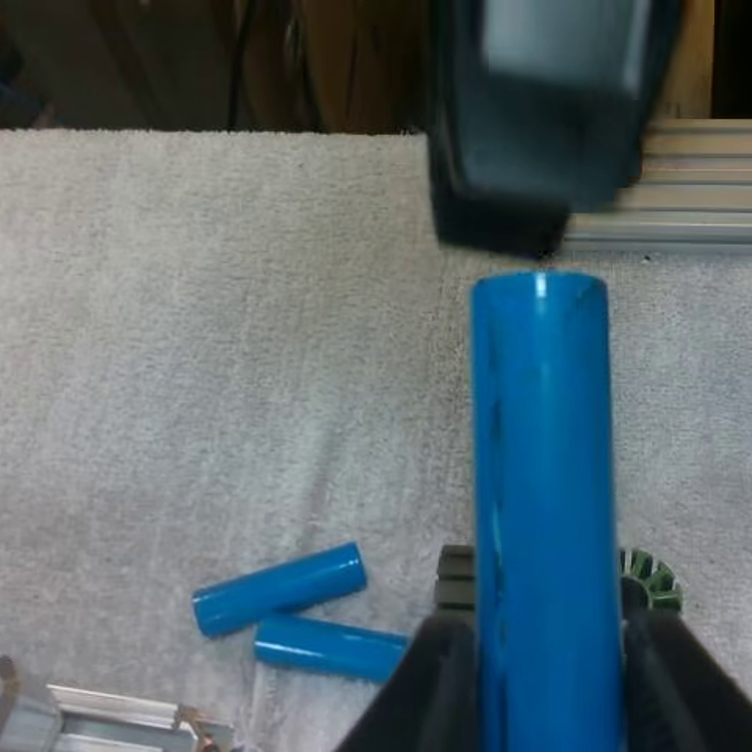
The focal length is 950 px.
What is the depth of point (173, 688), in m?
0.365
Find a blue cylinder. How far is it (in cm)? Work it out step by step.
Position in the image: (545, 555)
Edges: (476, 514), (613, 511)
Span in pixels = √((613 - 476)² + (514 - 511)²) = 137 px
Real span ≈ 1.4 cm
Distance = focal length × real span / span in pixels = 950 × 1.4 / 137 = 9.7 cm
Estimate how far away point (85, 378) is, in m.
0.454
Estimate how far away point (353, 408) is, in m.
0.434
